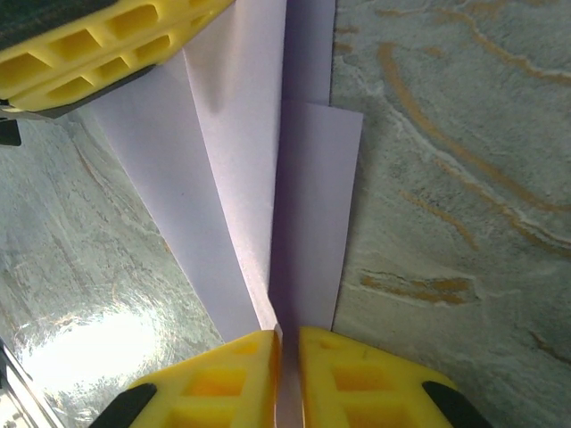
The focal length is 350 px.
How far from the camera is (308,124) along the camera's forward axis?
0.266 feet

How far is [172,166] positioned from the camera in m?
0.114

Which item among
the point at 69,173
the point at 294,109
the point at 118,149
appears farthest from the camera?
the point at 69,173

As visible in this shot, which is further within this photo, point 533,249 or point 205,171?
point 205,171

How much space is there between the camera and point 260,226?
0.095 meters

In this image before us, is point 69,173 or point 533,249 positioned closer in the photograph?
point 533,249

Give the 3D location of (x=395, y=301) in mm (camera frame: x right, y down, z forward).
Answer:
(24, 19, 77)

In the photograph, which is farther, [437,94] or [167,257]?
[167,257]

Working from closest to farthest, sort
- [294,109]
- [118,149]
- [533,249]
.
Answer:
[533,249]
[294,109]
[118,149]

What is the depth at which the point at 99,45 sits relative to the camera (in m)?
0.073

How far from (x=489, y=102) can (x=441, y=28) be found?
1.6 cm

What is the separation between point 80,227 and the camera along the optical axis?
16.0cm

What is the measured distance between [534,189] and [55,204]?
19.3cm

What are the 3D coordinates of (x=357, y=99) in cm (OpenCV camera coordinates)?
(1.5, -2.5, 7.4)

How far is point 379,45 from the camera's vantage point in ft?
0.229

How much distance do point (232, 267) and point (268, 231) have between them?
0.021m

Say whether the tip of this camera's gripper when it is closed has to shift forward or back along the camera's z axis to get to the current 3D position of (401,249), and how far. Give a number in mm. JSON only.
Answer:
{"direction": "back", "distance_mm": 19}

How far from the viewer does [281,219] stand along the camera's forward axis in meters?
0.090

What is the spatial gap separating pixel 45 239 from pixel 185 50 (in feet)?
0.487

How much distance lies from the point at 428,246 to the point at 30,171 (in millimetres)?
200

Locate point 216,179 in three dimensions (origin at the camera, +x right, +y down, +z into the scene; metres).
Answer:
(-0.021, -0.010, 0.103)

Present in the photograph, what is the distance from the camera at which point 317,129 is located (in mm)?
80

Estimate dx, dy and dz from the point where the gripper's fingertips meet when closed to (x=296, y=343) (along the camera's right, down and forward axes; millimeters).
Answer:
(2, 0, 1)

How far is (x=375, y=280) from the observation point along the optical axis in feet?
0.260

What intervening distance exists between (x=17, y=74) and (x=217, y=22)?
0.151 feet

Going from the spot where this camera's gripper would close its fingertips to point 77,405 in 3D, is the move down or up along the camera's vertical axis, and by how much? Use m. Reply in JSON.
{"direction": "down", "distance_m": 0.077}

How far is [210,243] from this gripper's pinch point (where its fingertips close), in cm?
4.0
